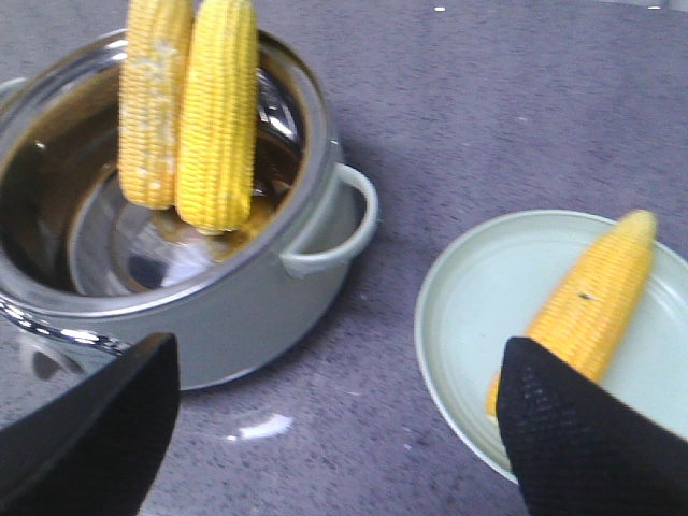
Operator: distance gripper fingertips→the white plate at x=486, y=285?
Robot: 28.9 cm
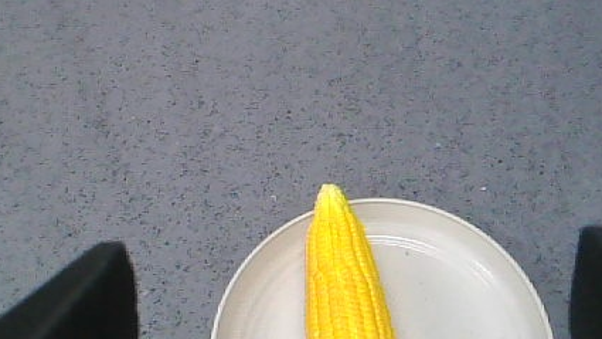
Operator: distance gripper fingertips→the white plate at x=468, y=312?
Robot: 33.8 cm
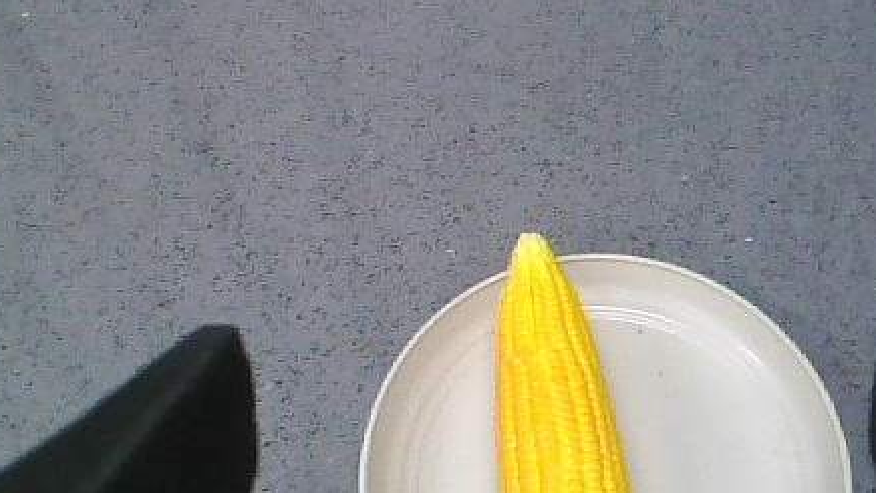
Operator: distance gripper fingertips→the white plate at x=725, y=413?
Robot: 33.8 cm
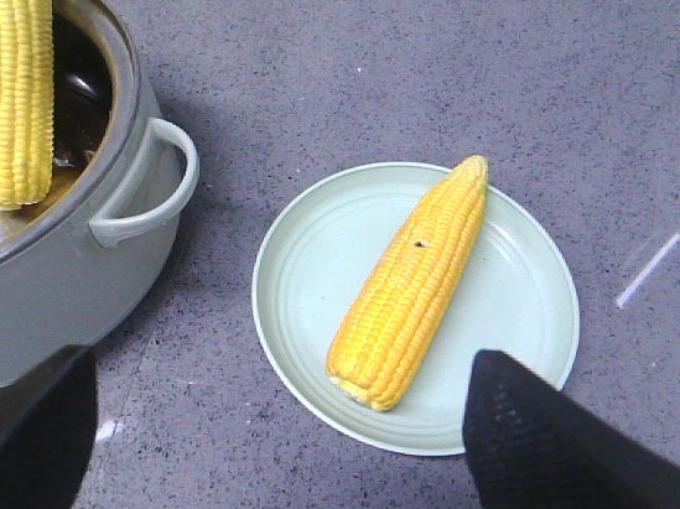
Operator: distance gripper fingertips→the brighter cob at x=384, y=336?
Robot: 22.5 cm
